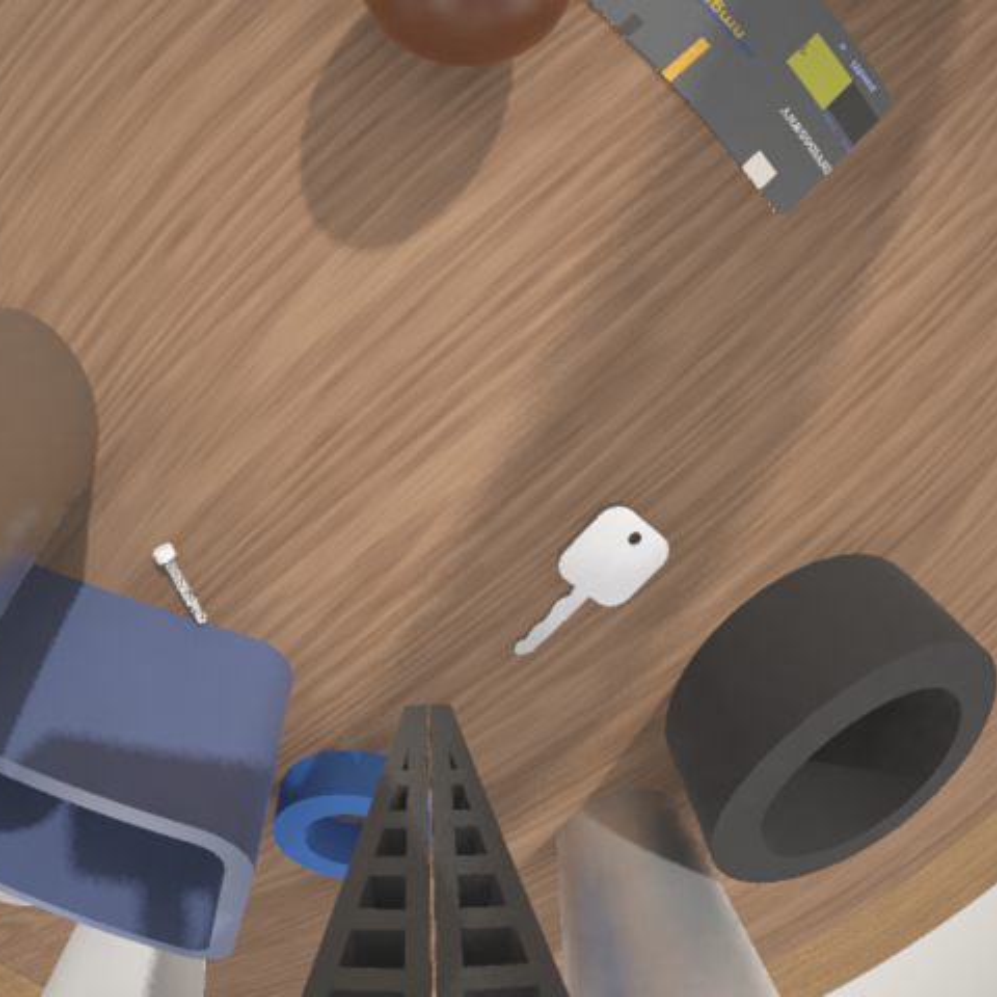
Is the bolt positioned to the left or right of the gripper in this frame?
For the bolt, it's left.
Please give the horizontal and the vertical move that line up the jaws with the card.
Jog 3.1 inches right and 5.1 inches up.
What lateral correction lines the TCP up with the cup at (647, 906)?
Something like 2.6 inches right.
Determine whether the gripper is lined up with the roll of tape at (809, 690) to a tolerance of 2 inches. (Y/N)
N
